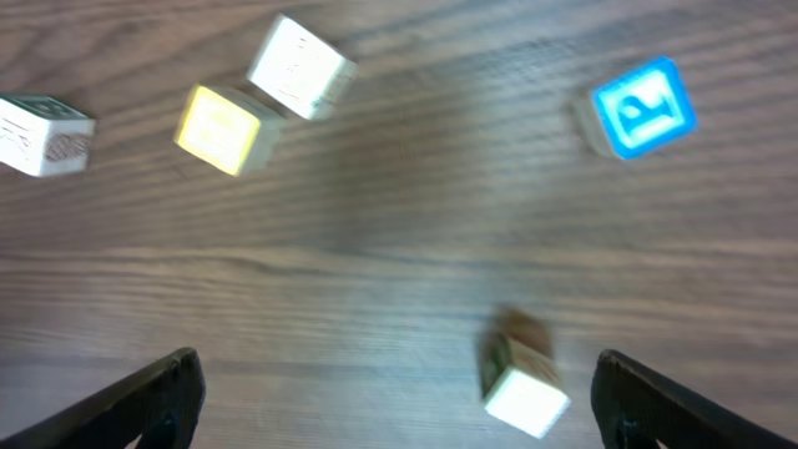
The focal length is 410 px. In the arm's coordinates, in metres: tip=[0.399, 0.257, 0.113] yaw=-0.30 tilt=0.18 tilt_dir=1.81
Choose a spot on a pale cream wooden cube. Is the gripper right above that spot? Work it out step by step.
Pale cream wooden cube: at (528, 400)
Spot straight below the gripper: (417, 228)
Offset right in the image ≈ 0.055 m
Offset up in the image ≈ -0.074 m
Image right, in the arm's axes = (cos(yaw), sin(yaw)) = (cos(-0.30), sin(-0.30)) = (0.955, -0.296)
Image up, in the arm's axes = (-sin(yaw), cos(yaw)) = (0.296, 0.955)
Move = offset right * image right + offset up * image up = 0.055 * (0.955, -0.296) + (-0.074) * (0.296, 0.955) = (0.031, -0.087) m
Goal = tip + move = (0.399, 0.257) + (0.031, -0.087) = (0.430, 0.170) m
Length of the move = sqrt(0.031^2 + (-0.087)^2) = 0.092 m
Lined up (within 0.02 m)? 0.092 >= 0.02, so no
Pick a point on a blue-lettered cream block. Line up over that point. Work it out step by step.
Blue-lettered cream block: at (636, 112)
Spot straight below the gripper: (417, 228)
Offset right in the image ≈ 0.082 m
Offset up in the image ≈ 0.059 m
Image right, in the arm's axes = (cos(yaw), sin(yaw)) = (cos(-0.30), sin(-0.30)) = (0.955, -0.296)
Image up, in the arm's axes = (-sin(yaw), cos(yaw)) = (0.296, 0.955)
Move = offset right * image right + offset up * image up = 0.082 * (0.955, -0.296) + 0.059 * (0.296, 0.955) = (0.096, 0.032) m
Goal = tip + move = (0.399, 0.257) + (0.096, 0.032) = (0.495, 0.289) m
Length of the move = sqrt(0.096^2 + 0.032^2) = 0.101 m
Lined up to begin with (within 0.02 m)? 0.101 >= 0.02, so no
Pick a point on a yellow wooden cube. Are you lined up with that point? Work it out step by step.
Yellow wooden cube: at (228, 130)
Spot straight below the gripper: (417, 228)
Offset right in the image ≈ -0.081 m
Offset up in the image ≈ 0.050 m
Image right, in the arm's axes = (cos(yaw), sin(yaw)) = (cos(-0.30), sin(-0.30)) = (0.955, -0.296)
Image up, in the arm's axes = (-sin(yaw), cos(yaw)) = (0.296, 0.955)
Move = offset right * image right + offset up * image up = -0.081 * (0.955, -0.296) + 0.050 * (0.296, 0.955) = (-0.063, 0.072) m
Goal = tip + move = (0.399, 0.257) + (-0.063, 0.072) = (0.336, 0.329) m
Length of the move = sqrt((-0.063)^2 + 0.072^2) = 0.096 m
Lined up (within 0.02 m)? 0.096 >= 0.02, so no
